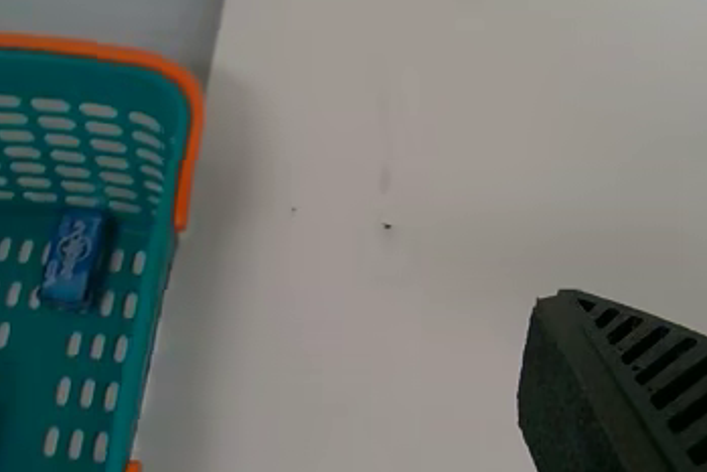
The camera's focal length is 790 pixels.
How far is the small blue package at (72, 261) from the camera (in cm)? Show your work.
Real size ≈ 7.9 cm
Opposite edges: (60, 304), (88, 209)
Apparent size = √((88 - 60)² + (304 - 209)²) = 99 px
Distance from the camera = focal length × real size / apparent size = 790 × 7.9 / 99 = 63.0 cm
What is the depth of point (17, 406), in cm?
57.5
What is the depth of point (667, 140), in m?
0.521
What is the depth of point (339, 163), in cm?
50.8
